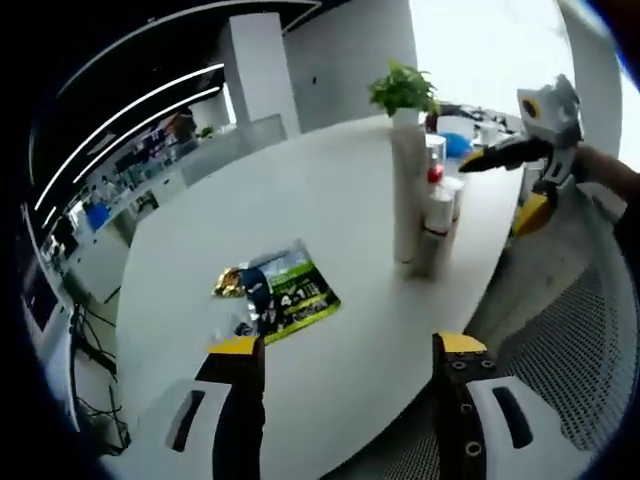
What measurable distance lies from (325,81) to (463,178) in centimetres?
284.0

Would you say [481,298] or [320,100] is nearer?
[481,298]

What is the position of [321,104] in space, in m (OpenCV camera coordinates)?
(-0.293, -2.059, 2.595)

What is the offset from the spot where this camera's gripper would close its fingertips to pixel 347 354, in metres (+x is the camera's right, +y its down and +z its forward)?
(0.009, 0.065, 0.081)

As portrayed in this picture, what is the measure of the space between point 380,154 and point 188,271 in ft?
2.105

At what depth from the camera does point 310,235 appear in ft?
1.207

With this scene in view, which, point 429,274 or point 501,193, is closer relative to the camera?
point 429,274

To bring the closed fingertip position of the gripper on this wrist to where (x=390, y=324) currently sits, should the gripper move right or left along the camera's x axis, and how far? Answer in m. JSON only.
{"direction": "right", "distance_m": 0.058}

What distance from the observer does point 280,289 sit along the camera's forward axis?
283 millimetres

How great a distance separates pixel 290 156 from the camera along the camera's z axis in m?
0.787

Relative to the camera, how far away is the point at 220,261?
0.353 meters

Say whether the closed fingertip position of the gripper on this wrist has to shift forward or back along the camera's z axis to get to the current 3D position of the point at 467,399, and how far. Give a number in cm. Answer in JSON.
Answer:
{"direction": "back", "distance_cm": 7.5}

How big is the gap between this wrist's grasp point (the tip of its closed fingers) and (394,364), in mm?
111

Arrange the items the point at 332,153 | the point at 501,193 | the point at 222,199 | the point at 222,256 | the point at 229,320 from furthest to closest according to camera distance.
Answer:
the point at 332,153, the point at 222,199, the point at 501,193, the point at 222,256, the point at 229,320

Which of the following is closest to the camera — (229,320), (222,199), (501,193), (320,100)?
(229,320)

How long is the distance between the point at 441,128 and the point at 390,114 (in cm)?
34.0

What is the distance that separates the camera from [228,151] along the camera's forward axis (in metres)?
1.015

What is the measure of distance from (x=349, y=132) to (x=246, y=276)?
3.125 ft

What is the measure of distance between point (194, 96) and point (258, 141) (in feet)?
12.026

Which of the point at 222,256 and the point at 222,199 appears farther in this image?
the point at 222,199

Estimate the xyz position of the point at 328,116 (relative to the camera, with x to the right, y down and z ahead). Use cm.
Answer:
(-19.0, -188.5, 268.6)

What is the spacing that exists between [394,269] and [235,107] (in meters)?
2.983

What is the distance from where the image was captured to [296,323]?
0.789 ft

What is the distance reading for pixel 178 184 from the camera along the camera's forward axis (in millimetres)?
1599

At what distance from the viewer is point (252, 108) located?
200.2cm

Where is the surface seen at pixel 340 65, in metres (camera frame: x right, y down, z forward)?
(-0.014, -2.333, 2.013)

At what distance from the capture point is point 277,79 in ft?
6.463
